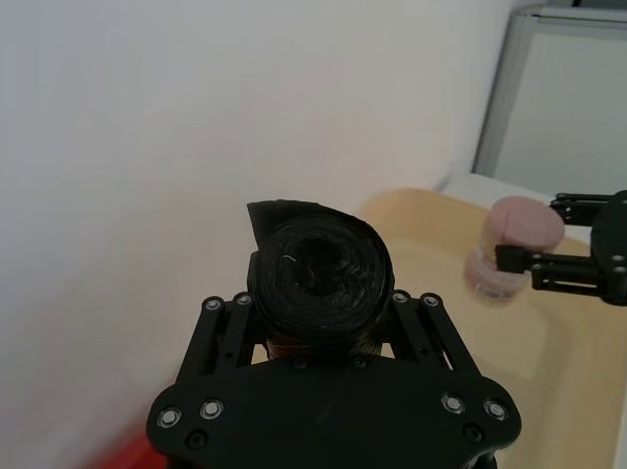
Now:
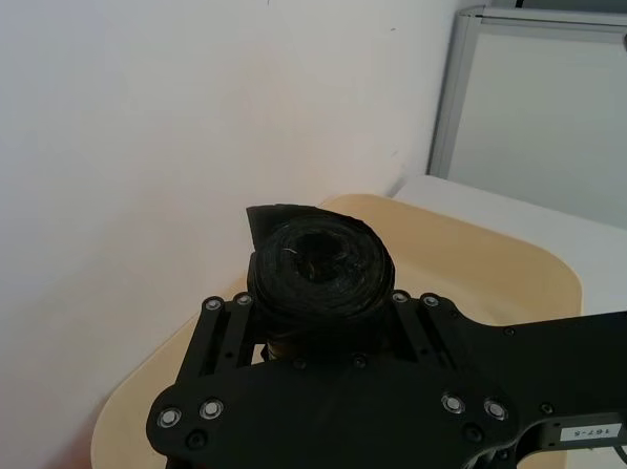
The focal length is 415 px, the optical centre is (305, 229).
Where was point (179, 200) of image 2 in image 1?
[255, 184]
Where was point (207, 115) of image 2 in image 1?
[285, 107]
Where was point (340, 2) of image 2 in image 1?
[406, 3]
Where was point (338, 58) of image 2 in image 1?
[400, 56]
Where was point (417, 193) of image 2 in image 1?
[463, 191]
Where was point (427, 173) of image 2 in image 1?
[473, 172]
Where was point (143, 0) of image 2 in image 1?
[243, 2]
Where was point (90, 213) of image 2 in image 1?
[185, 191]
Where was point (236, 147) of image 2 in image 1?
[306, 137]
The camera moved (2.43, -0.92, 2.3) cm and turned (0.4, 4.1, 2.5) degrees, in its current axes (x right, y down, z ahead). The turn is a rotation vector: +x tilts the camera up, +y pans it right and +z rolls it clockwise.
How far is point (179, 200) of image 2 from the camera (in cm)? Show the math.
Match in image 1: (255, 184)
Lens distortion: small
Corrected for the turn = (255, 184) rotated by (-0.4, -4.1, -2.5) degrees = (223, 189)
Parallax in x = 223 − 179 = 44 px
Pixels from centre = 223 − 305 = -82 px
Depth = (focal length × move right − pixels from centre × move ahead) ÷ parallax = (415 × 2.43 − (-82) × 2.3) ÷ 44 = (1008.45 − (-188.6)) ÷ 44 = 1197.05 ÷ 44 = 27.2 cm
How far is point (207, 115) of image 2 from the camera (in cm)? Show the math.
Match in image 1: (285, 107)
Lens distortion: small
Corrected for the turn = (285, 107) rotated by (-0.4, -4.1, -2.5) degrees = (250, 111)
Parallax in x = 250 − 207 = 43 px
Pixels from centre = 250 − 305 = -55 px
Depth = (focal length × move right − pixels from centre × move ahead) ÷ parallax = (415 × 2.43 − (-55) × 2.3) ÷ 43 = (1008.45 − (-126.5)) ÷ 43 = 1134.95 ÷ 43 = 26.4 cm
